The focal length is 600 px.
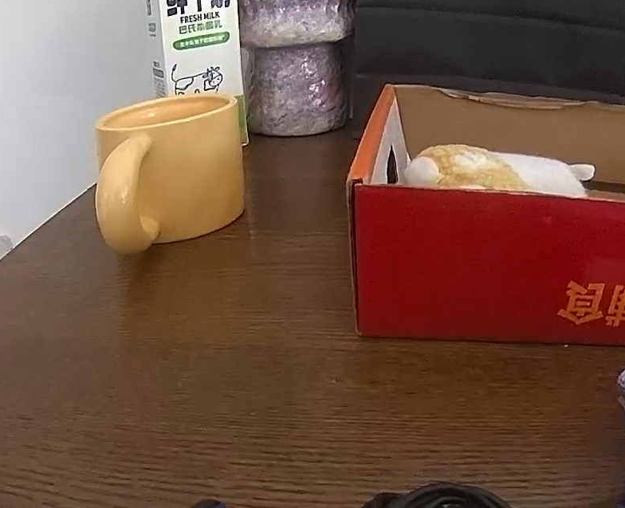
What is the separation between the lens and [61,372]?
0.826 ft

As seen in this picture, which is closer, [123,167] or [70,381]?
[70,381]

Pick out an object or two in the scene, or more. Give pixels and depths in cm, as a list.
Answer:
- dark wooden table (105, 384): 24.1 cm

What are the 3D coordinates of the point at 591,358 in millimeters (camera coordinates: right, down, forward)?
(117, 42, 228)

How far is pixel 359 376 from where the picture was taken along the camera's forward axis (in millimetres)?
232

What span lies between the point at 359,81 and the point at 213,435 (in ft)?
1.358

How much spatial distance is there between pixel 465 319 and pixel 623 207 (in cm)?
8.0

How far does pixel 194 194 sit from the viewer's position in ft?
1.174

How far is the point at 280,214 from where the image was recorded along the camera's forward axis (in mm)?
394

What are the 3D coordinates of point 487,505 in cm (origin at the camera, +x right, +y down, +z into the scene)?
(4.9, 7.1, 15.3)

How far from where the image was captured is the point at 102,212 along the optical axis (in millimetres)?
305

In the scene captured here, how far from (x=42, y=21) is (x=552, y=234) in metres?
0.726

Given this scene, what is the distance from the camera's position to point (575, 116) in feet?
1.314

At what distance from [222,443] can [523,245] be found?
0.135 meters

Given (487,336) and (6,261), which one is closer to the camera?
(487,336)

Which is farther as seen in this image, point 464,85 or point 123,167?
point 464,85

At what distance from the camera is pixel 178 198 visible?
35.4 centimetres

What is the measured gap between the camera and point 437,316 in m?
0.243
